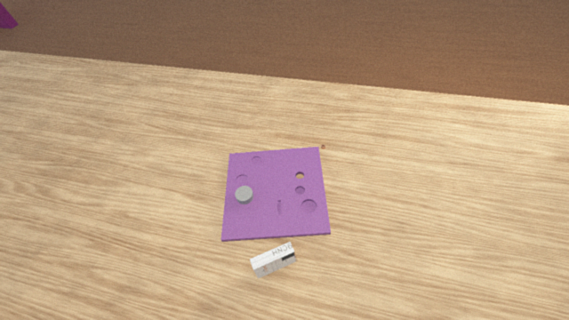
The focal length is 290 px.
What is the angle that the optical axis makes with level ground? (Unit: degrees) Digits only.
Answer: 53
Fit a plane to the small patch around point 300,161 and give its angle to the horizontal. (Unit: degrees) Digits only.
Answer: 0
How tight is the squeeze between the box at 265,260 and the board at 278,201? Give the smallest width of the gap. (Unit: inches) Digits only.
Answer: 1.2
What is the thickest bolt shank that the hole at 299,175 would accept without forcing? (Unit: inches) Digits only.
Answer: 0.8
